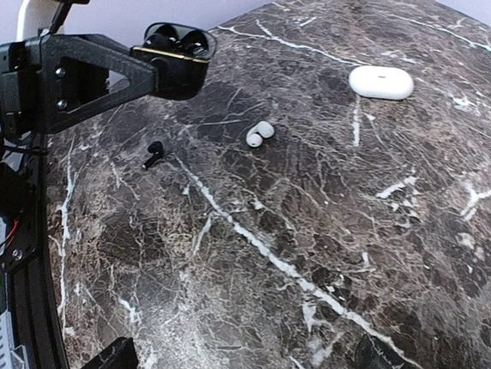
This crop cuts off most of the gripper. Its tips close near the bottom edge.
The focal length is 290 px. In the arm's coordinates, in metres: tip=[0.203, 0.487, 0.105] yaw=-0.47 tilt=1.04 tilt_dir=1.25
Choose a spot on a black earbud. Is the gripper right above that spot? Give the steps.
Black earbud: at (154, 148)
Spot straight below the gripper: (282, 364)
Offset right in the image ≈ -0.119 m
Offset up in the image ≈ 0.205 m
Image right, in the arm's axes = (cos(yaw), sin(yaw)) = (cos(-0.47), sin(-0.47)) = (0.892, -0.453)
Image up, in the arm's axes = (-sin(yaw), cos(yaw)) = (0.453, 0.892)
Move = offset right * image right + offset up * image up = -0.119 * (0.892, -0.453) + 0.205 * (0.453, 0.892) = (-0.013, 0.237) m
Target = tip + move = (0.203, 0.487) + (-0.013, 0.237) = (0.190, 0.724) m
Distance to move = sqrt((-0.013)^2 + 0.237^2) = 0.237 m
Lined up (within 0.02 m)? 0.237 >= 0.02, so no
